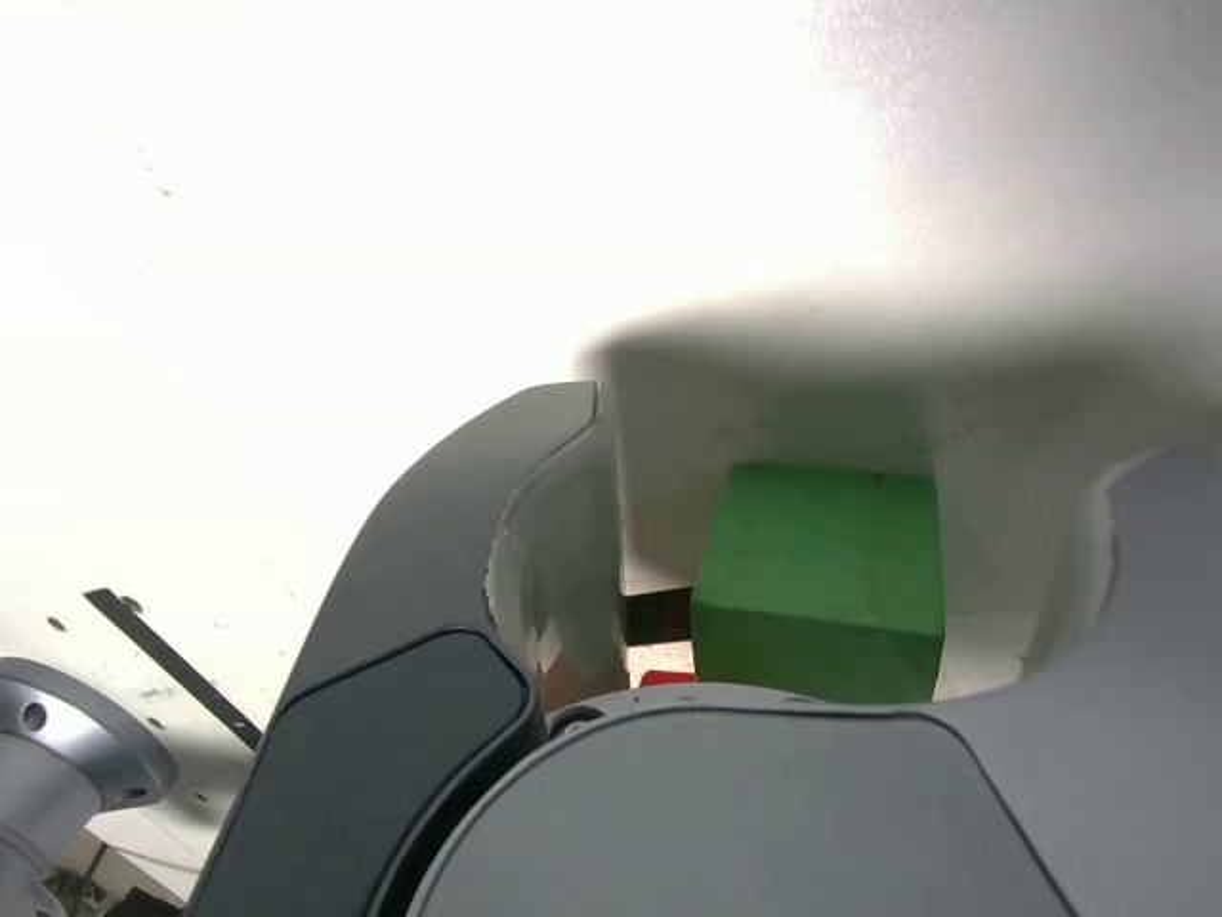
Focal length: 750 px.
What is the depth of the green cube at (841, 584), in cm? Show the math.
True size ≈ 3.9 cm
Edges: (699, 573), (943, 593)
Apparent size = √((943 − 699)² + (593 − 573)²) = 245 px
Depth = focal length × true size ÷ apparent size = 750 × 3.9 ÷ 245 = 11.9 cm
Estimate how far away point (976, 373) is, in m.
0.128
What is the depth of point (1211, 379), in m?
0.117
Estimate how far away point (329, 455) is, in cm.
19.3
